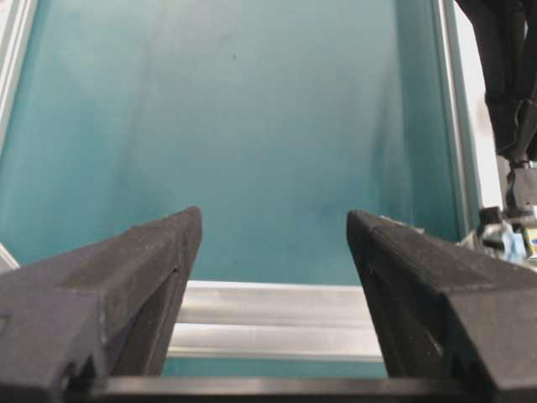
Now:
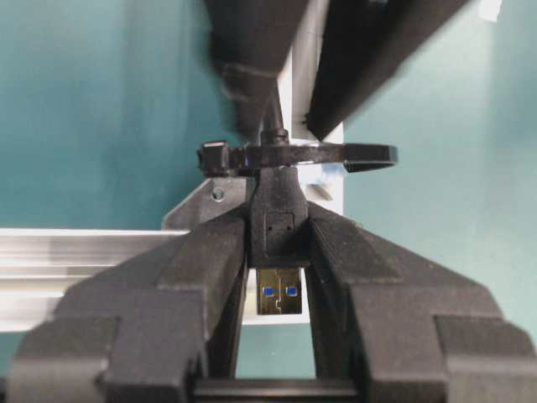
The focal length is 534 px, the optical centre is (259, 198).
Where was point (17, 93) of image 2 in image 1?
[310, 203]
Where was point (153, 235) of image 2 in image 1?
hidden
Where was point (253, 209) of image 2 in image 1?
moved
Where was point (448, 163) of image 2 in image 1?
out of view
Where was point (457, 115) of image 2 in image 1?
out of view
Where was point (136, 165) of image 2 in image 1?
hidden
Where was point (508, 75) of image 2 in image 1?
out of view
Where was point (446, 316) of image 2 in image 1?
on the gripper
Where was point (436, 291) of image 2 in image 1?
on the gripper
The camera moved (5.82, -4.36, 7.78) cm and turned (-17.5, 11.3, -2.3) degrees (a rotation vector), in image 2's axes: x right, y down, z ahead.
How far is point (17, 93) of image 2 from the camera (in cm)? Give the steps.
Match in image 1: (310, 203)
Lens distortion: small
Without the rotation = (310, 203) rotated by (17.5, -11.3, 2.3) degrees = (207, 35)
Disparity in x = 207 - 17 = 190 px
Pixels from centre = 207 - 259 = -52 px
Depth = (focal length * move right - pixels from centre * move ahead) / disparity = (534 * 5.82 - (-52) * 7.78) / 190 = (3107.88 - (-404.56)) / 190 = 3512.44 / 190 = 18.5 cm
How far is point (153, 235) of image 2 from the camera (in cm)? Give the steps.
Match in image 1: hidden, so can't triangulate
Depth: about 16.7 cm
